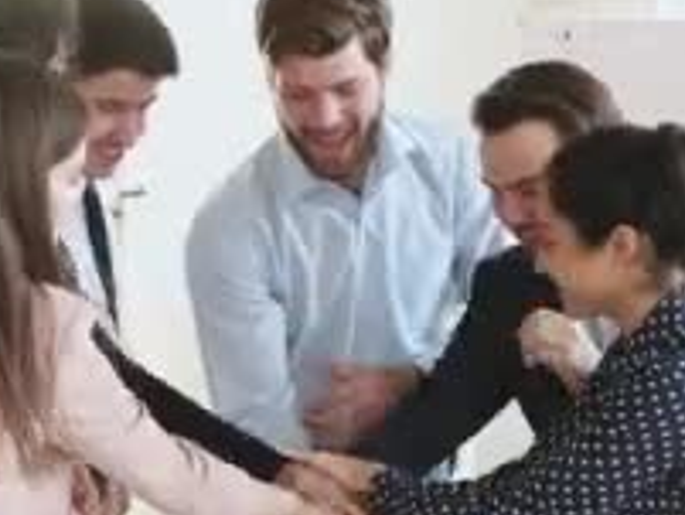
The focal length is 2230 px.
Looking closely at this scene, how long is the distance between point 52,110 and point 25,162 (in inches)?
2.3

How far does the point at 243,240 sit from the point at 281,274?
7 cm

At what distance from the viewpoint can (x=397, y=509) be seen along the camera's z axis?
99.7 inches

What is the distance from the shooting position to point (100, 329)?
89.8 inches

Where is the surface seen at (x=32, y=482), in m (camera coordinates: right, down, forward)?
(-0.28, 0.20, 1.98)

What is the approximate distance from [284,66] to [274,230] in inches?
8.9

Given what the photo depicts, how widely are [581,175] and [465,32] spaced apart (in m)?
4.94

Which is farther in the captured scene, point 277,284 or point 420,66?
point 420,66

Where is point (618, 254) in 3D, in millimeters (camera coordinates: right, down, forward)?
(282, -4, 2278)

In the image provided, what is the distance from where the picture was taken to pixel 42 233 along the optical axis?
6.47 ft

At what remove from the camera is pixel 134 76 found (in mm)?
2732

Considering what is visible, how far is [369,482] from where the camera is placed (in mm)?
2654

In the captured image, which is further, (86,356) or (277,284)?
(277,284)

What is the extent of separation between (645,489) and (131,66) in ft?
2.84

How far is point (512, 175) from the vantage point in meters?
2.61

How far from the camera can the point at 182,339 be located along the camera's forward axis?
707 cm

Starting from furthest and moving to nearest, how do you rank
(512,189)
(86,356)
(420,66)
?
(420,66)
(512,189)
(86,356)

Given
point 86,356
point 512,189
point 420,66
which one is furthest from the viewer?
point 420,66

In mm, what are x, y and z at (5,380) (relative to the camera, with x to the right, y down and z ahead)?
(-291, 106, 1926)

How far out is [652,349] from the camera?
2.27m

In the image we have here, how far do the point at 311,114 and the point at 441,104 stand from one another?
4311mm

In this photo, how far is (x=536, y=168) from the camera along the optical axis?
2.59 m

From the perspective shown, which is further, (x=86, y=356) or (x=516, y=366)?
(x=516, y=366)
